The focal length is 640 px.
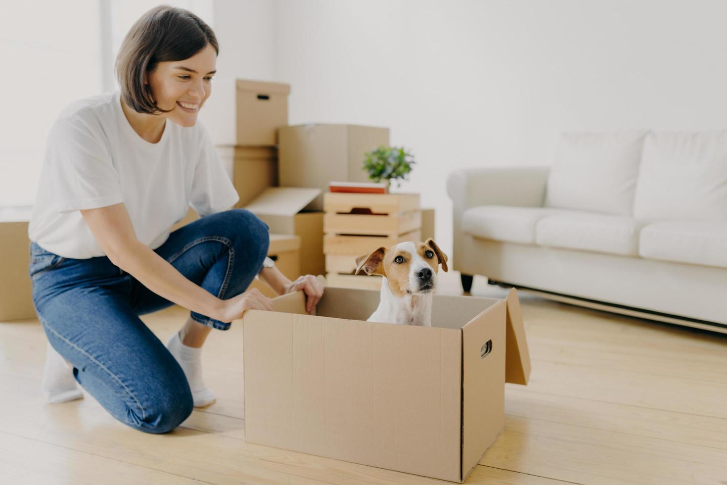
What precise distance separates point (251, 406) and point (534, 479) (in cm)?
62

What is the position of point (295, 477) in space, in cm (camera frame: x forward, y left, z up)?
(129, 14, -47)

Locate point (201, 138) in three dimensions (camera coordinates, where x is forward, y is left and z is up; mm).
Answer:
(1740, 439, 282)

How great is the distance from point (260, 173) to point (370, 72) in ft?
4.54

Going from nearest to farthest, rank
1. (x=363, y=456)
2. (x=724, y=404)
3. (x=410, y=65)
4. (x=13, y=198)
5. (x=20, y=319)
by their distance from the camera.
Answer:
(x=363, y=456) < (x=724, y=404) < (x=20, y=319) < (x=13, y=198) < (x=410, y=65)

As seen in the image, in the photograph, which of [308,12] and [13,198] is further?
[308,12]

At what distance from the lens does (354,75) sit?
4.70 metres

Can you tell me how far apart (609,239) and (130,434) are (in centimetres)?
186

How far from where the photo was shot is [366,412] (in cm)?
130

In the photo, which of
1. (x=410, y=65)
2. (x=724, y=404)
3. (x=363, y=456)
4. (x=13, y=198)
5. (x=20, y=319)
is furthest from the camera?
(x=410, y=65)

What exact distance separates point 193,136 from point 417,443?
0.99 meters

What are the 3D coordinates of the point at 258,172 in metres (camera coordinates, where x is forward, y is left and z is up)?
(3.71, 0.60, 0.40)

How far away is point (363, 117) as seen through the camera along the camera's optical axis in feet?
15.4

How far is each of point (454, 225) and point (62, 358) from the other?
2006 millimetres

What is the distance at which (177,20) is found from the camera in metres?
1.39

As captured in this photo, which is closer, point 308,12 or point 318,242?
point 318,242

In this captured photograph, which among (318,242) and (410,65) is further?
(410,65)

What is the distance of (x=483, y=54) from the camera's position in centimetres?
411

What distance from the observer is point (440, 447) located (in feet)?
4.09

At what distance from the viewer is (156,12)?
1.40 meters

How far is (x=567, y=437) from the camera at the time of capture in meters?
1.48

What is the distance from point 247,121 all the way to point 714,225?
234 cm

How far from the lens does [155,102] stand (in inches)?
56.1
